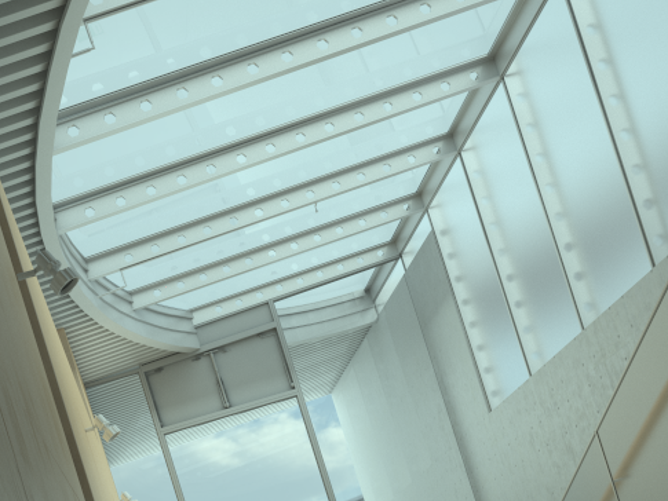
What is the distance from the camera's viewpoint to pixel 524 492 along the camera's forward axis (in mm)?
14082

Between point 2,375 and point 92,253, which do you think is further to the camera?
point 92,253

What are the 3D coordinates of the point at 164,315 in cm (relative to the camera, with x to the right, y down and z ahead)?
(-221, 82, 1572)

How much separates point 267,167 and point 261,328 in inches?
168

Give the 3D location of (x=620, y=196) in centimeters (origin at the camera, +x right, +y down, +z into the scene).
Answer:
(235, -39, 1039)

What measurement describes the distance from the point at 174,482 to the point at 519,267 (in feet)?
18.6

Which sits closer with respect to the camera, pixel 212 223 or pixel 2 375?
pixel 2 375

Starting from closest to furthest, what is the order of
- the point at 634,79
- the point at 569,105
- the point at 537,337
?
the point at 634,79 < the point at 569,105 < the point at 537,337

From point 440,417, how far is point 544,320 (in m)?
4.28

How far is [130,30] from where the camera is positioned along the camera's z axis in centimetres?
910

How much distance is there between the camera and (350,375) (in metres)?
16.5

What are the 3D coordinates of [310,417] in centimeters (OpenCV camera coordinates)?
(-31, 222, 1622)

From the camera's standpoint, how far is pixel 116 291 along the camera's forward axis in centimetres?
1414

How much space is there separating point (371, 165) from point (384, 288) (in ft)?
11.5

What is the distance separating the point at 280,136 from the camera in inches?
468

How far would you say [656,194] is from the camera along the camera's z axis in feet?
32.2

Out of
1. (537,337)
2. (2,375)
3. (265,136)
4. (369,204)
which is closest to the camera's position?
(2,375)

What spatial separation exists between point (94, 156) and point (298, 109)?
2.01 metres

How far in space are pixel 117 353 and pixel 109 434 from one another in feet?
25.3

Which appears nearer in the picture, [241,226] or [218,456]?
[241,226]

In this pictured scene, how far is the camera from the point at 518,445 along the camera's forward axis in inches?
549

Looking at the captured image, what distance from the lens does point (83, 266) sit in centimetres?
1281

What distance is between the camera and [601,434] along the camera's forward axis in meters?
7.63
